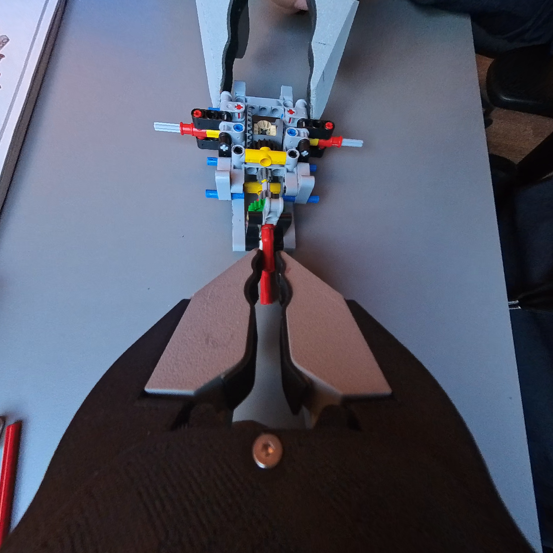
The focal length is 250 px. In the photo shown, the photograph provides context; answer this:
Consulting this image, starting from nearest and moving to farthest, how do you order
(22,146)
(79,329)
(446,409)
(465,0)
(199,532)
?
(199,532) < (446,409) < (79,329) < (22,146) < (465,0)

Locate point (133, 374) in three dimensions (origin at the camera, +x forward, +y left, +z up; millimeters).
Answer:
(67, 39, -27)

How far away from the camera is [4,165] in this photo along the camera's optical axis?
0.154 metres

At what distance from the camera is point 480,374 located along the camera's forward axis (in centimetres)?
16.1

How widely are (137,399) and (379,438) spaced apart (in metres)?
0.058

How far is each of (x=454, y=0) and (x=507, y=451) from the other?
0.367 metres

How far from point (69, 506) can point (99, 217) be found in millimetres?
160

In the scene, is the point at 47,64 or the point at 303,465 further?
the point at 47,64

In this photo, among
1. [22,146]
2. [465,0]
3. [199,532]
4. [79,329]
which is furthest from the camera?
[465,0]

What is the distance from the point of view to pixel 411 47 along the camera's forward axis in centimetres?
22.9

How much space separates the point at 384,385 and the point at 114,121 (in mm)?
230

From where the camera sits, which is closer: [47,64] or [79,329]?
[79,329]

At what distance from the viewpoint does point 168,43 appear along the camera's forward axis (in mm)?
200

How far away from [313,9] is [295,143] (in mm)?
71

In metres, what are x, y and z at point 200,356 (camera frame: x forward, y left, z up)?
(0.073, 0.022, -0.023)

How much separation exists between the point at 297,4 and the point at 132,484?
283mm

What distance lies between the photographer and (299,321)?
0.086 m

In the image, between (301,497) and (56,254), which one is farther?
(56,254)

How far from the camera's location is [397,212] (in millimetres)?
184

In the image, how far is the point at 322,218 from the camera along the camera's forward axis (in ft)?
0.578

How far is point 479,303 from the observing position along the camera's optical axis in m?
0.173

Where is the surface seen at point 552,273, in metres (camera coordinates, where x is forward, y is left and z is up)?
(0.184, -0.197, 0.002)

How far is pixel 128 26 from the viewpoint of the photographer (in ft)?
0.655
